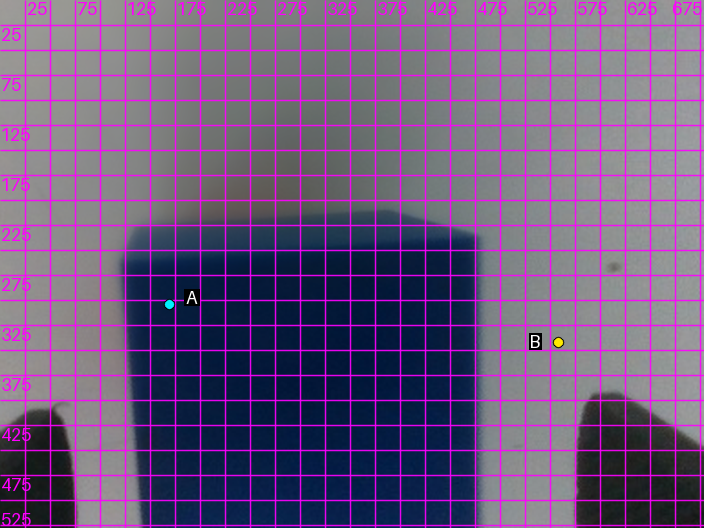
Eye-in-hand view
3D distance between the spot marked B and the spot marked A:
14.5 cm.
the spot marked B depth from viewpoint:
25.9 cm.
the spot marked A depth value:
15.3 cm.
